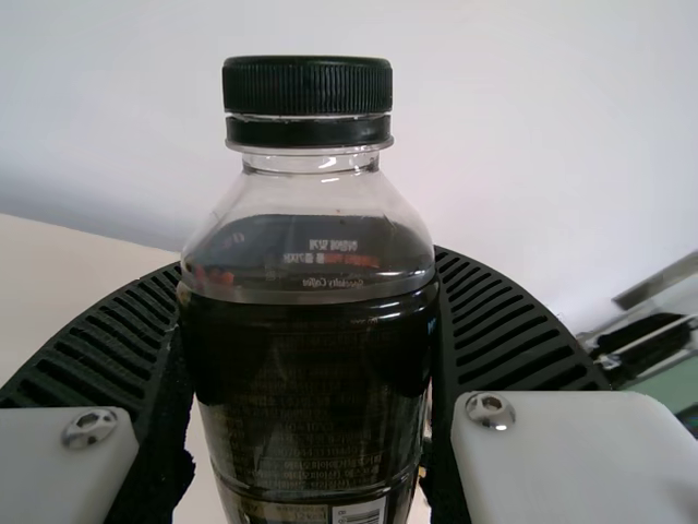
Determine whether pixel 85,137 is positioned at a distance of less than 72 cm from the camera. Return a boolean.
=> True
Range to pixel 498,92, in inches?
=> The camera is 26.0 in from pixel 498,92.
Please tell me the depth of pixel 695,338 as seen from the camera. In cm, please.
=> It's about 124.0 cm away.
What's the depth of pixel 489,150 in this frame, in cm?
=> The depth is 73.8 cm.
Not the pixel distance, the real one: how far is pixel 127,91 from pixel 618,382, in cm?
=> Straight line: 151.3 cm.
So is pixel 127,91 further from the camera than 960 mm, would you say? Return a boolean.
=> False
